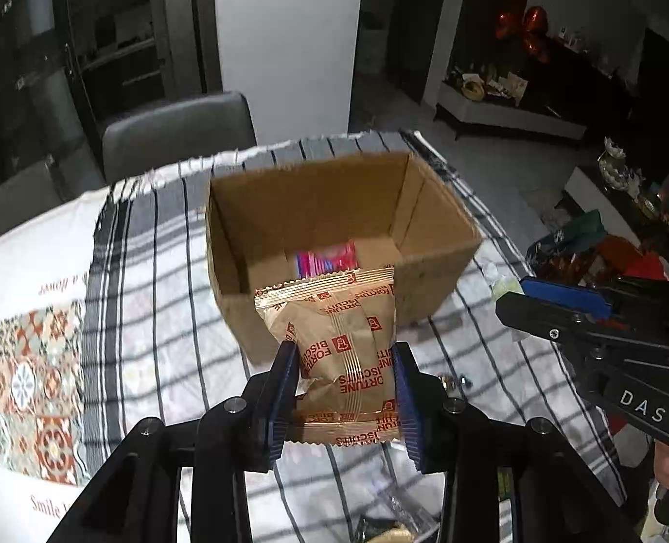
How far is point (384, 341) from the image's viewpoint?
0.117 meters

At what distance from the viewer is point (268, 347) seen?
283 millimetres

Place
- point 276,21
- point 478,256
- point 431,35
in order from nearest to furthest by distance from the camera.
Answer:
point 478,256 < point 276,21 < point 431,35

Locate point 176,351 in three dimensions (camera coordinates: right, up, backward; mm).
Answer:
(-194, -98, -321)

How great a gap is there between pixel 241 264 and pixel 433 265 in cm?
25.0

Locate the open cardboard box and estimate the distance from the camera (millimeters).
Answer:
[326,240], 397 millimeters

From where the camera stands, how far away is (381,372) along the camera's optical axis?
0.355 ft

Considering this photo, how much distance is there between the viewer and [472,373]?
323 millimetres

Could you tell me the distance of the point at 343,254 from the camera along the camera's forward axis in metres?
0.383

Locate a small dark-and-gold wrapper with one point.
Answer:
[390, 531]

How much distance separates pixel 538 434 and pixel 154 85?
3.426 metres

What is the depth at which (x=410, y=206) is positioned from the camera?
35.8 centimetres

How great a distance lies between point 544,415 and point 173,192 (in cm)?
69.8

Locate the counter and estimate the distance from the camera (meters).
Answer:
(153, 294), 0.365 meters

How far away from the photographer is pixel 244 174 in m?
0.281

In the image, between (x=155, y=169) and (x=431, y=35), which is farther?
(x=431, y=35)

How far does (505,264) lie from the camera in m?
0.423

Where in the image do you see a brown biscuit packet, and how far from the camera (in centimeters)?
(342,356), 10.8 centimeters

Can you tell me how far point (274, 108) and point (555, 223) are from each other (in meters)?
1.872

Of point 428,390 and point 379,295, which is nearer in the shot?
point 428,390

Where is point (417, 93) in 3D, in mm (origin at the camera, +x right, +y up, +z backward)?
(787, 1719, -2431)
